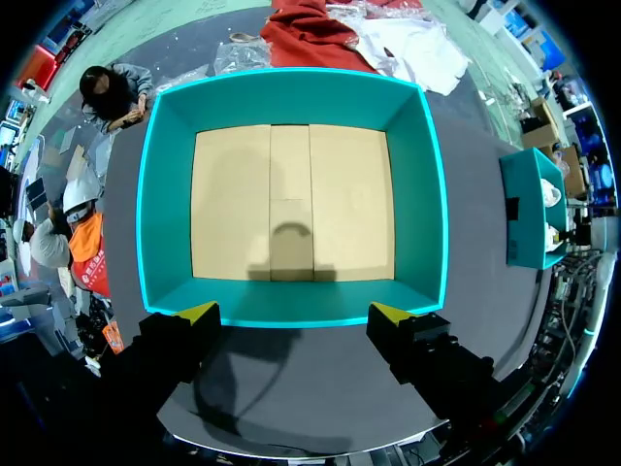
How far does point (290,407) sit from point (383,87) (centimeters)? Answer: about 61.5 centimeters
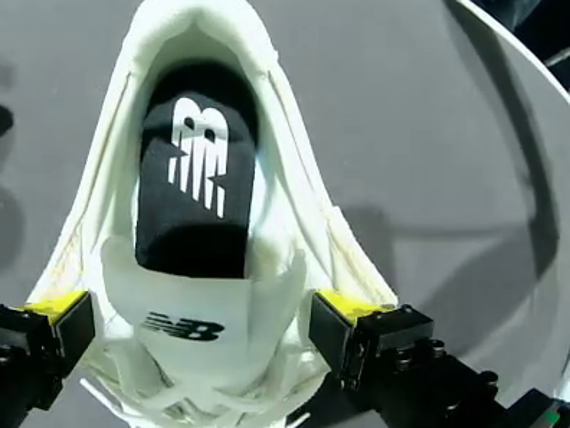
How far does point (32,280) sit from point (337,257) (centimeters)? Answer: about 19.9 centimeters
